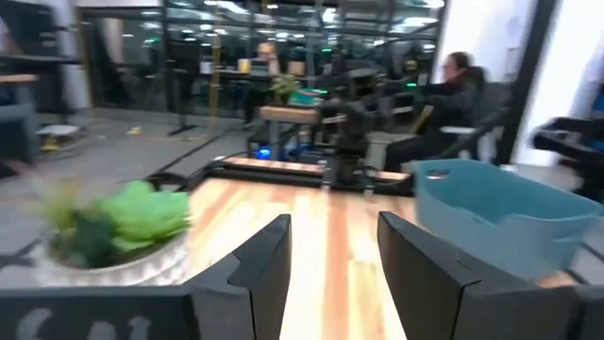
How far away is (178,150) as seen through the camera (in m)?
3.98

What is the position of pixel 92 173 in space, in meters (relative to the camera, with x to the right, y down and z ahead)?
(-2.128, 0.006, 3.035)

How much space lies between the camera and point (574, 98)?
11.391ft

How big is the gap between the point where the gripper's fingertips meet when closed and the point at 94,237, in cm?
24.4

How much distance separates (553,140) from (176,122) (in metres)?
5.03

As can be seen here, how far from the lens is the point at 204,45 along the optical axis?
4.35 m

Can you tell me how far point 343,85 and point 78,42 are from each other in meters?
5.39

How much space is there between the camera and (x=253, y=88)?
451.9cm

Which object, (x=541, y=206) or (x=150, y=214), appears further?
(x=541, y=206)

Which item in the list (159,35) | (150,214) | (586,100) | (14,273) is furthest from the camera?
(159,35)

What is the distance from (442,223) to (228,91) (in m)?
4.42

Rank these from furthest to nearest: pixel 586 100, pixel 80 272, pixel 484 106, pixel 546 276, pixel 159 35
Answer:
1. pixel 159 35
2. pixel 586 100
3. pixel 484 106
4. pixel 546 276
5. pixel 80 272

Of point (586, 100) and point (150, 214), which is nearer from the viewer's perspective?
point (150, 214)

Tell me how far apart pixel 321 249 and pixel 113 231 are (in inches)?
13.43

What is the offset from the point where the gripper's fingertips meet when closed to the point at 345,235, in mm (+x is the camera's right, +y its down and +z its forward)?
(68, 101, 475)

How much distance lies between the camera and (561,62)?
11.051 ft

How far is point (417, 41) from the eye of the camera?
398.9 cm

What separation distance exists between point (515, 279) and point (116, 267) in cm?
29.0

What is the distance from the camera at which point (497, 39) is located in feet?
12.22

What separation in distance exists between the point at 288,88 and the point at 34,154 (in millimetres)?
2961

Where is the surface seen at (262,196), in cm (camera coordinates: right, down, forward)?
(-10.1, 5.8, 73.0)

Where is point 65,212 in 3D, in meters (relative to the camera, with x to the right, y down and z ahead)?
(-0.214, 0.035, 0.270)

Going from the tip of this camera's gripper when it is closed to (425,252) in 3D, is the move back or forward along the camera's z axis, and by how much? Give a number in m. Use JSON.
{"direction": "back", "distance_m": 0.037}

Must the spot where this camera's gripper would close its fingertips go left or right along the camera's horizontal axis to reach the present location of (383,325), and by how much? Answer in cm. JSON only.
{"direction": "right", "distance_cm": 8.9}

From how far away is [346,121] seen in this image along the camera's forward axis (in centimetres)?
59.4

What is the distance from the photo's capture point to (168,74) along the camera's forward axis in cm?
466.1

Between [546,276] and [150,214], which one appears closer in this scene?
[150,214]
